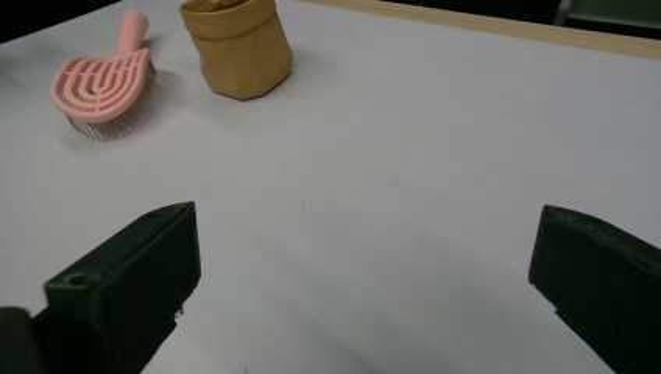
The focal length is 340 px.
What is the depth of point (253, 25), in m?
0.265
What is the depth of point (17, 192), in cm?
25.3
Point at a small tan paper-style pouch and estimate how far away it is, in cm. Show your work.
Position in the image: (237, 47)
Edge pixels: (200, 56), (282, 28)
Apparent size = √((282 - 200)² + (56 - 28)²) = 87 px
Actual size ≈ 7.5 cm
Depth = focal length · actual size / apparent size = 340 · 7.5 / 87 = 29.3 cm
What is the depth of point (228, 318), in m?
0.169
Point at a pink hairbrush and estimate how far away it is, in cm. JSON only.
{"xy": [105, 84], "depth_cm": 28.7}
